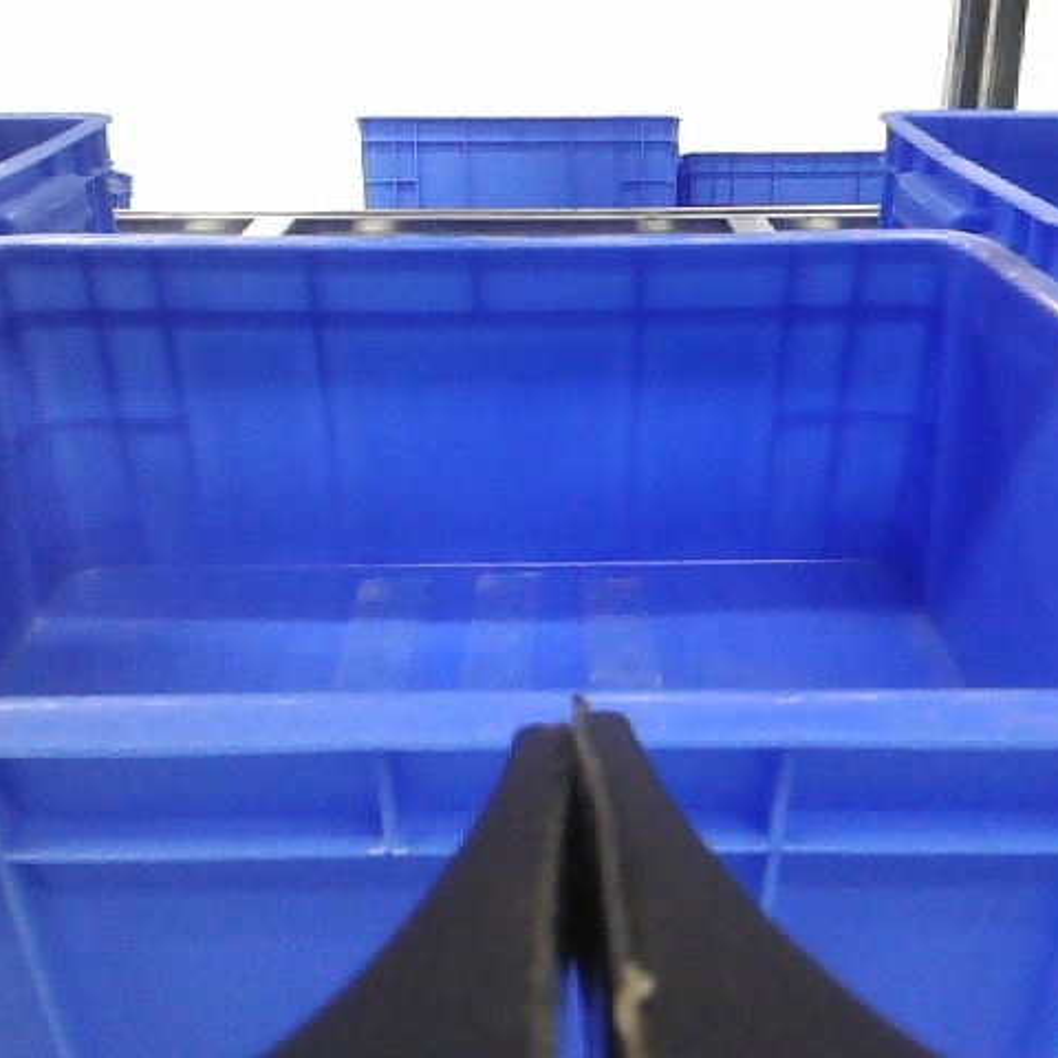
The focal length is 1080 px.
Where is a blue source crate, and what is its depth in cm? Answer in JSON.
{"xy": [424, 164], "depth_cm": 148.5}
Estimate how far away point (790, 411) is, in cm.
49.2
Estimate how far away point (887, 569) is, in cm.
52.2
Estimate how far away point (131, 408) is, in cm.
48.3
